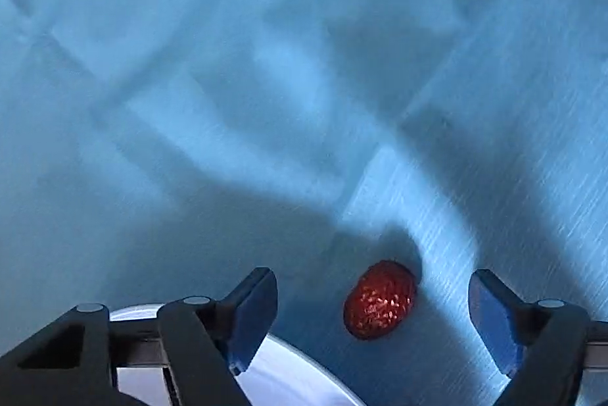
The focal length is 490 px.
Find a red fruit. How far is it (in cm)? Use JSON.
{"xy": [380, 301], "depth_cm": 17.1}
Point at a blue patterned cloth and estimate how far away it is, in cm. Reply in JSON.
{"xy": [153, 64], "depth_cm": 22.9}
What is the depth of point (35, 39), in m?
0.25
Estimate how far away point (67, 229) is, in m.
0.22
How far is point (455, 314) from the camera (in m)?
0.17
